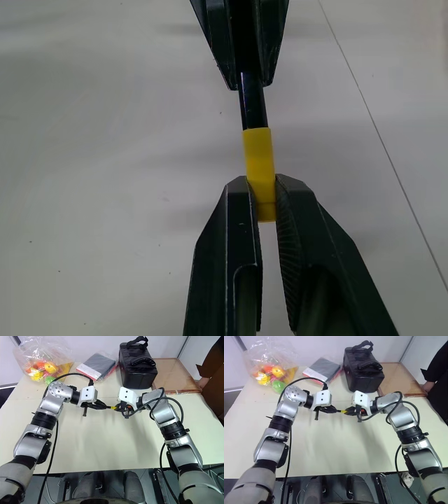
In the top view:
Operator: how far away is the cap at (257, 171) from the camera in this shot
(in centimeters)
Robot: roughly 9.2 cm
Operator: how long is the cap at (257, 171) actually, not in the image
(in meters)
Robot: roughly 0.031 m
